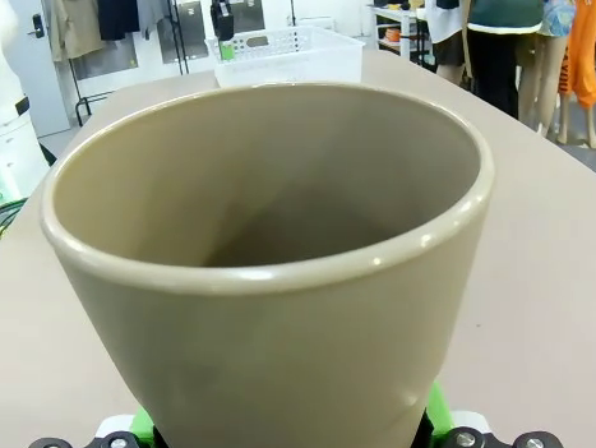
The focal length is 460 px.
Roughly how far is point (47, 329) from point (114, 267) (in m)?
0.27

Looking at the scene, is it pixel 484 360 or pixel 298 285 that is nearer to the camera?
pixel 298 285

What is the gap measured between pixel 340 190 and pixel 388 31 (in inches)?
123.00

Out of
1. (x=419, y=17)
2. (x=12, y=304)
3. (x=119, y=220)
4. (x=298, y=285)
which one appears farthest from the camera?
(x=419, y=17)

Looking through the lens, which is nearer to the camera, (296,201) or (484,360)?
(296,201)

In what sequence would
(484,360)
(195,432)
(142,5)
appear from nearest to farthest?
(195,432), (484,360), (142,5)

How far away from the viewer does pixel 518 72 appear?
195.3 centimetres

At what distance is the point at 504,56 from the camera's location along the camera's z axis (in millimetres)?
1644

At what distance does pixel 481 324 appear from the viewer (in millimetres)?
248

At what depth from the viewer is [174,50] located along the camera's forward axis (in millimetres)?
3570

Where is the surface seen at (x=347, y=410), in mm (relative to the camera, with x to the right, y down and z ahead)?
(8, 30, 71)

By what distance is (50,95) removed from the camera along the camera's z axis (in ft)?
11.14

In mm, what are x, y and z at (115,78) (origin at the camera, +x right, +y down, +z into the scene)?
(-1555, -1251, 3623)

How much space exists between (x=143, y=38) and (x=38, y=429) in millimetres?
3833

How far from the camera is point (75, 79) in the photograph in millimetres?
3549

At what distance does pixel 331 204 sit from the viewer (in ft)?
0.41

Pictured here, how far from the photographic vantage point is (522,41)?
175.9cm

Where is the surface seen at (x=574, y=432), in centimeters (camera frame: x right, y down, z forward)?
(13.3, 9.9, 17.8)

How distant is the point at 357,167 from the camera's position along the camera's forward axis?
0.389 feet

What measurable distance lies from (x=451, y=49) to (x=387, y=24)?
44.86 inches

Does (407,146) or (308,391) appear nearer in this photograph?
(308,391)

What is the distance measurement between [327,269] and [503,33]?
184.2 cm

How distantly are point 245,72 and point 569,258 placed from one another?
44.3 centimetres
